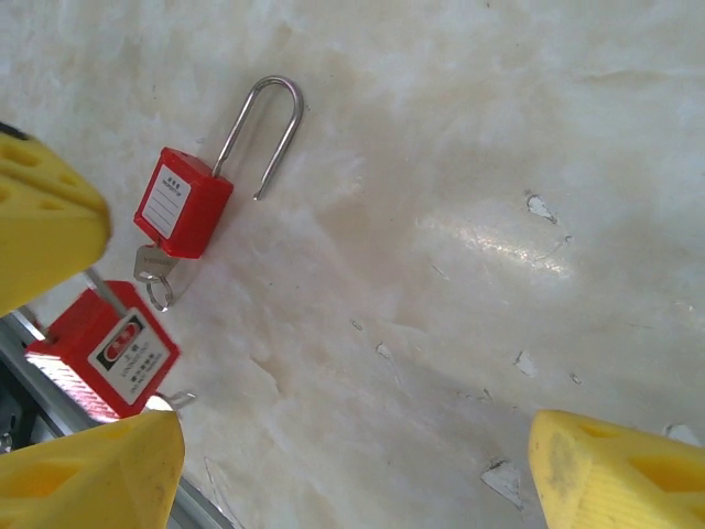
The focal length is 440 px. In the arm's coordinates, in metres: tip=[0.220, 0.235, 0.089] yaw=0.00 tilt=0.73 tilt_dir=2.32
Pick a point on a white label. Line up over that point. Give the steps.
White label: at (162, 209)
Going straight down, the gripper lands at: (466, 374)
Error right in the picture ≈ -0.147 m
Error up in the picture ≈ 0.075 m
Picture right, in the arm's axes = (cos(yaw), sin(yaw)) = (cos(0.00), sin(0.00)) = (1.000, 0.000)
Picture up, in the arm's axes = (-sin(yaw), cos(yaw)) = (0.000, 1.000)
Move = error right × picture right + error up × picture up = -0.147 × (1.000, 0.000) + 0.075 × (0.000, 1.000) = (-0.147, 0.075) m
Target = tip + move = (0.220, 0.235) + (-0.147, 0.075) = (0.073, 0.310) m
Distance to move = √((-0.147)² + 0.075²) = 0.165 m
Lined up to begin with (within 0.02 m)? 0.165 ≥ 0.02, so no
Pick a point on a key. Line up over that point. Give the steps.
Key: at (152, 263)
Going straight down, the gripper lands at: (466, 374)
Error right in the picture ≈ -0.167 m
Error up in the picture ≈ 0.048 m
Picture right, in the arm's axes = (cos(yaw), sin(yaw)) = (cos(0.00), sin(0.00)) = (1.000, 0.000)
Picture up, in the arm's axes = (-sin(yaw), cos(yaw)) = (0.000, 1.000)
Move = error right × picture right + error up × picture up = -0.167 × (1.000, 0.000) + 0.048 × (0.000, 1.000) = (-0.167, 0.048) m
Target = tip + move = (0.220, 0.235) + (-0.167, 0.048) = (0.053, 0.283) m
Distance to move = √((-0.167)² + 0.048²) = 0.174 m
Lined up to begin with (within 0.02 m)? 0.174 ≥ 0.02, so no
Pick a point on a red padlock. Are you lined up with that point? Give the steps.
Red padlock: at (108, 353)
Going straight down, the gripper lands at: (466, 374)
Error right in the picture ≈ -0.115 m
Error up in the picture ≈ 0.009 m
Picture right, in the arm's axes = (cos(yaw), sin(yaw)) = (cos(0.00), sin(0.00)) = (1.000, 0.000)
Picture up, in the arm's axes = (-sin(yaw), cos(yaw)) = (0.000, 1.000)
Move = error right × picture right + error up × picture up = -0.115 × (1.000, 0.000) + 0.009 × (0.000, 1.000) = (-0.115, 0.009) m
Target = tip + move = (0.220, 0.235) + (-0.115, 0.009) = (0.105, 0.244) m
Distance to move = √((-0.115)² + 0.009²) = 0.115 m
Lined up (within 0.02 m)? 0.115 ≥ 0.02, so no
